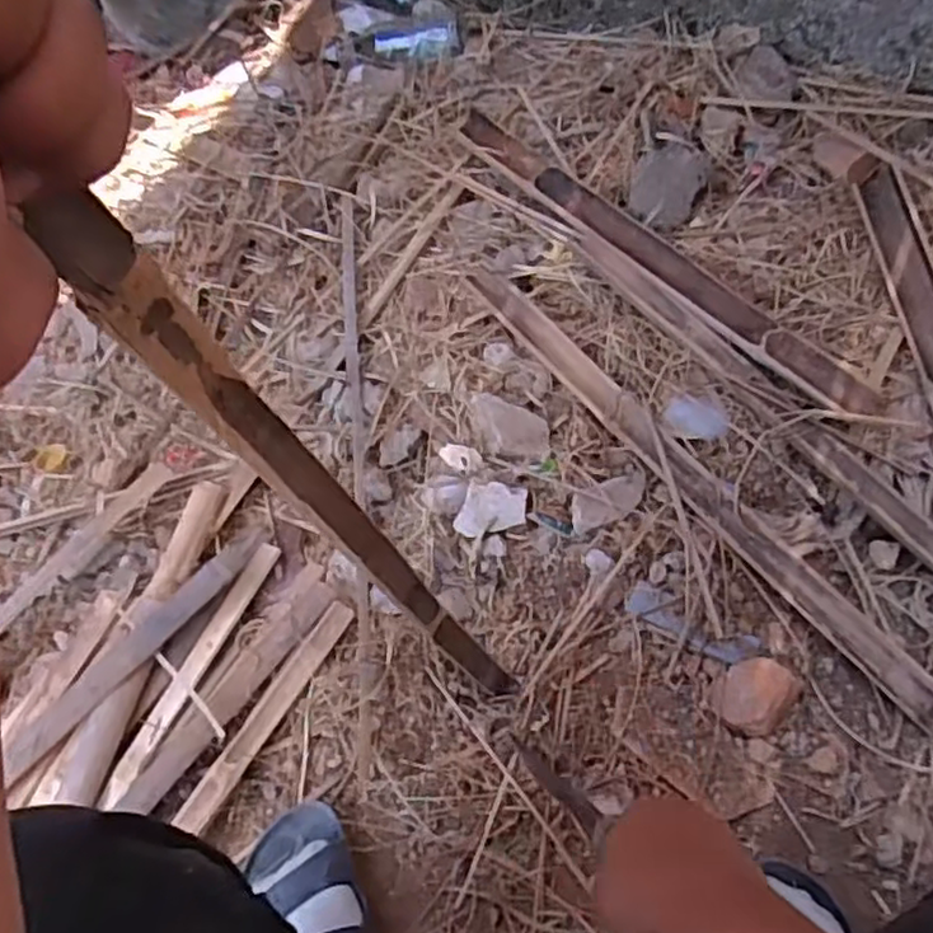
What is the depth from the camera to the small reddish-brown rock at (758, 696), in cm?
75.5
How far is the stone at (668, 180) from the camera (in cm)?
108.1
